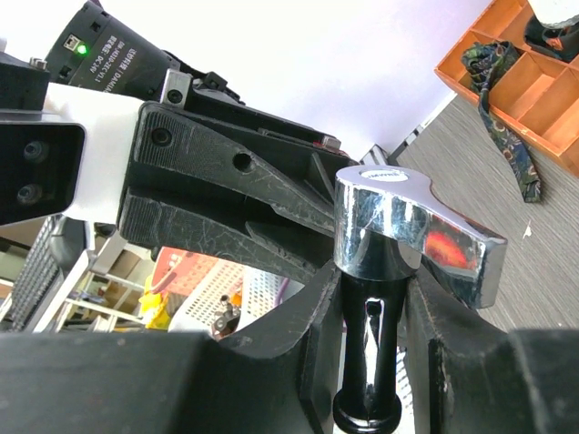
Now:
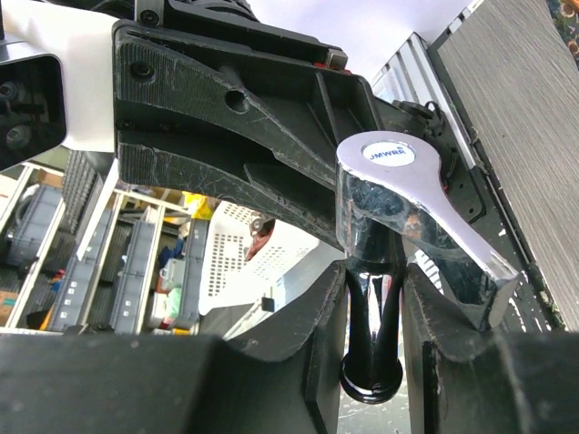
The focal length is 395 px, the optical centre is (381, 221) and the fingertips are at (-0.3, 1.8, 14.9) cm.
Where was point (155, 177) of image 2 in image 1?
[155, 233]
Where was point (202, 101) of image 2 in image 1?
[212, 164]
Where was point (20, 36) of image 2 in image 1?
[54, 111]
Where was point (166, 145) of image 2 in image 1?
[171, 202]
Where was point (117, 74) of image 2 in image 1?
[138, 139]
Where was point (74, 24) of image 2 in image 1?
[104, 106]
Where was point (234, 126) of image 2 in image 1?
[239, 186]
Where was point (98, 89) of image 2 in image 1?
[113, 161]
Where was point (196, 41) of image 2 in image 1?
[211, 119]
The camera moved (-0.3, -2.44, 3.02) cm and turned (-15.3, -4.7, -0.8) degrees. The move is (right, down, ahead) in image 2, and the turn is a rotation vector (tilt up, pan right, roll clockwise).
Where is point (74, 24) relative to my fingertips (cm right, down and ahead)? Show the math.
In image 1: (104, 106)
Lens distortion: small
Without the rotation = (104, 106) rotated by (15.3, 4.7, 0.8) degrees = (122, -15)
Parallax in x = 122 − 74 = 48 px
Pixels from centre = 122 − 381 = -259 px
Depth = (focal length × move right − pixels from centre × move ahead) ÷ parallax = (395 × (-0.3) − (-259) × 3.02) ÷ 48 = (-118.5 − (-782.18)) ÷ 48 = 663.68 ÷ 48 = 13.8 cm
Right of the camera ≈ -10.9 cm
Down from the camera ≈ -7.0 cm
Offset = (right, down, depth) − fingertips = (-10.9, -7.0, 13.8) − (-0.3, 1.8, 14.9) = (-10.6, -8.8, -1.1) cm
Would closing now pinch that exact spot? no
